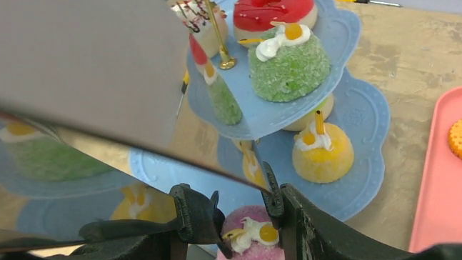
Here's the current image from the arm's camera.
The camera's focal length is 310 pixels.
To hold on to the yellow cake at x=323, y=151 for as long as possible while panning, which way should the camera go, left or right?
right

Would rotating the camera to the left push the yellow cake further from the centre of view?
yes

